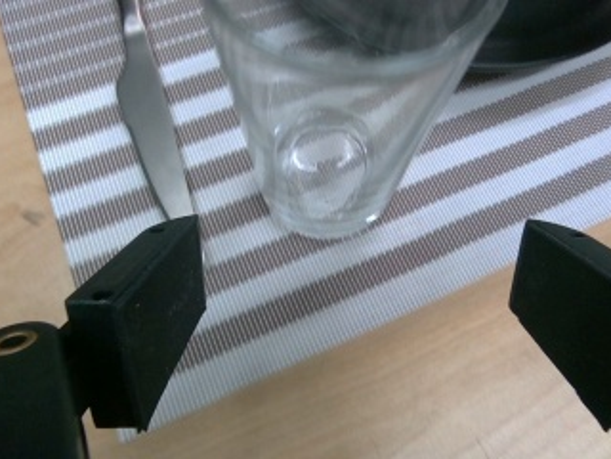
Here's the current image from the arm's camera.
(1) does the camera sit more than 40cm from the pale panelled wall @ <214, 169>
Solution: There isn't a pale panelled wall in this view.
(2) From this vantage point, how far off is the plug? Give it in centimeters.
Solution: This photo doesn't show any plug.
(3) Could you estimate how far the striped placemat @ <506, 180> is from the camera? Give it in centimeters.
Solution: Depth: 18.0cm.
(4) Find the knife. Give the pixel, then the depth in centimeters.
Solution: <149, 123>, 18.8cm
